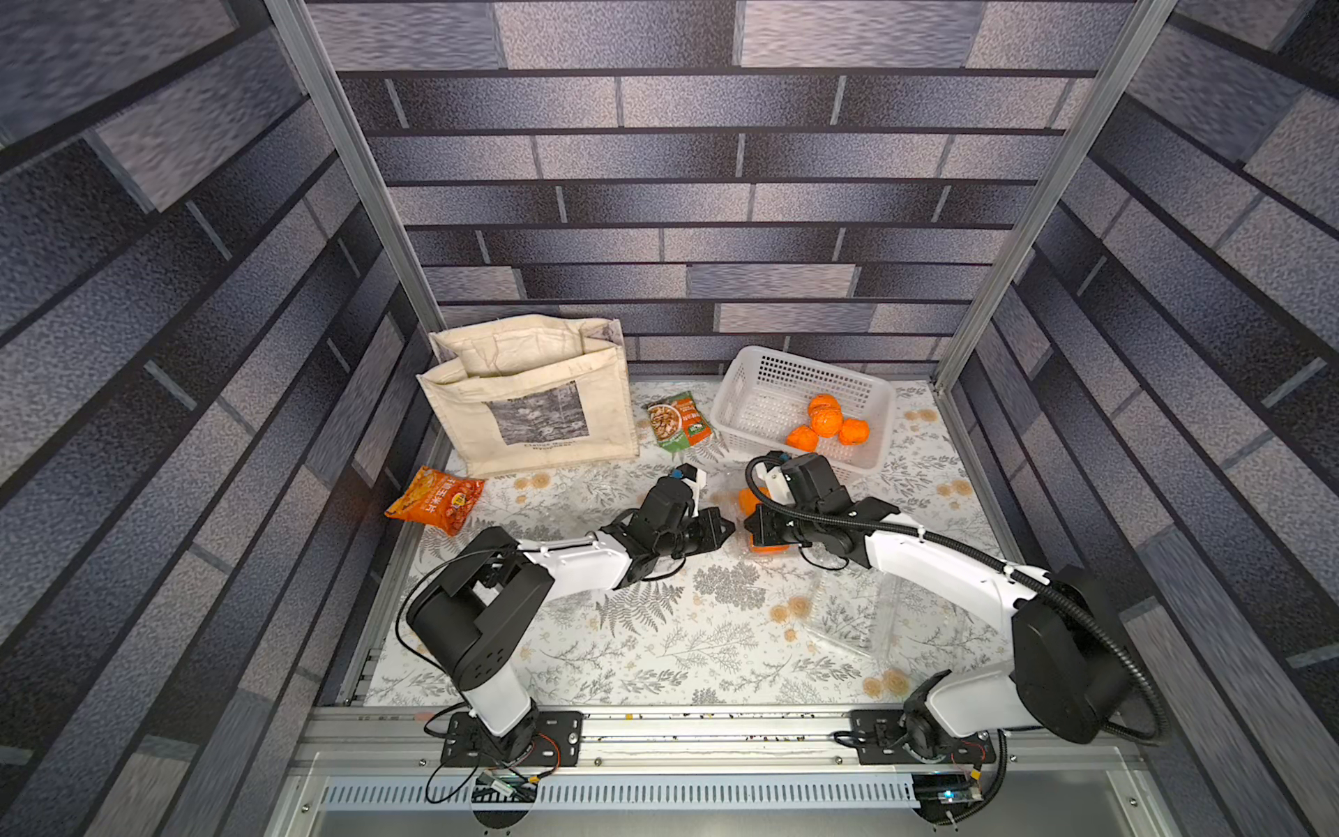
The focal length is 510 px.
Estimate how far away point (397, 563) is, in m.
0.989
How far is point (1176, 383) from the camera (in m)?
0.680
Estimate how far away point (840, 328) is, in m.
1.171
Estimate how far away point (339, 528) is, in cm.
83.5
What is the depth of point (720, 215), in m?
0.970
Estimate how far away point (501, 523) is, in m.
0.990
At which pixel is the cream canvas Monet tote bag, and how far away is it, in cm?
(514, 393), 87.1 cm
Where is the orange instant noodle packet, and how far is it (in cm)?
(434, 498), 97.4 cm
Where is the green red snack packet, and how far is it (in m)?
(677, 422), 1.125 m
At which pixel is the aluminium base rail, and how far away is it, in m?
(721, 758), 0.749 m
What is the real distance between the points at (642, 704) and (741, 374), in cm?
69.1
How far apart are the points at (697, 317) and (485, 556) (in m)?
0.785
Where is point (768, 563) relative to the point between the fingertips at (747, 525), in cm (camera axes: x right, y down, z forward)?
4.8, 8.4, 6.4
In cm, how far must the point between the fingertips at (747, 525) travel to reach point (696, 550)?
11.7
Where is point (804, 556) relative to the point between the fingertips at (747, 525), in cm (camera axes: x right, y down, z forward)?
6.9, 2.5, -11.4
